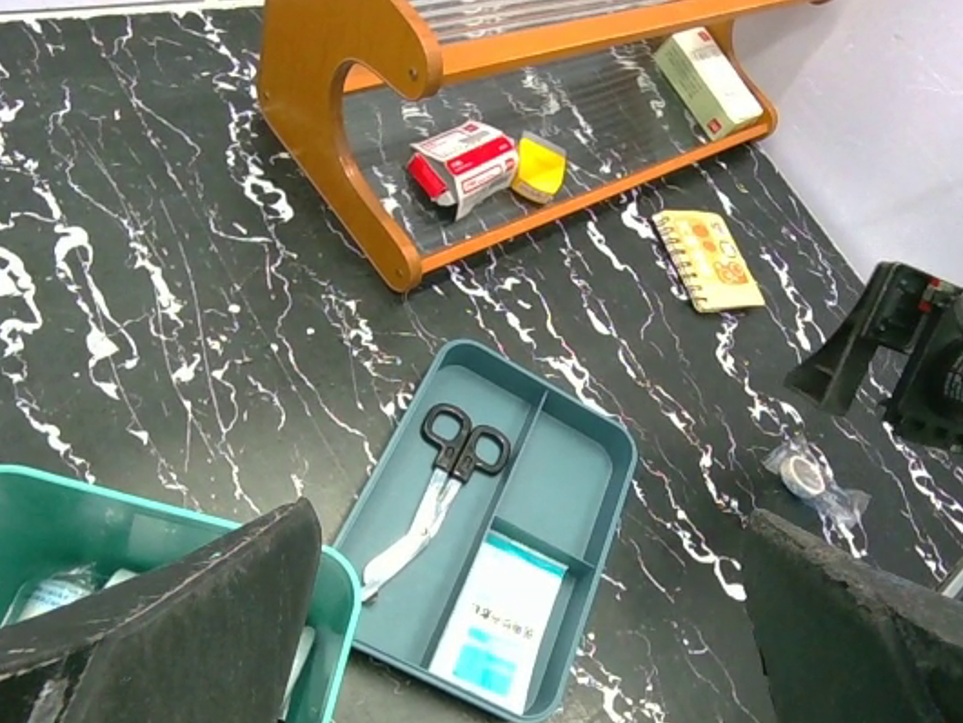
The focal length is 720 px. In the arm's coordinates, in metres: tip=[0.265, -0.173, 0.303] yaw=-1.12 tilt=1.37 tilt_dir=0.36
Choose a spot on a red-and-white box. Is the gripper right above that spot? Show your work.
Red-and-white box: at (460, 166)
Spot straight below the gripper: (309, 694)
Offset right in the image ~ 0.048 m
Offset up in the image ~ 0.373 m
Image right, in the arm's axes = (cos(yaw), sin(yaw)) = (cos(-1.12), sin(-1.12)) = (0.436, -0.900)
Image up, in the arm's axes = (-sin(yaw), cos(yaw)) = (0.900, 0.436)
Move = offset right * image right + offset up * image up = 0.048 * (0.436, -0.900) + 0.373 * (0.900, 0.436) = (0.357, 0.119) m
Target = tip + move = (0.265, -0.173) + (0.357, 0.119) = (0.622, -0.054) m
Distance to move = sqrt(0.357**2 + 0.119**2) = 0.376 m
Lined up (within 0.02 m)? 0.376 >= 0.02, so no
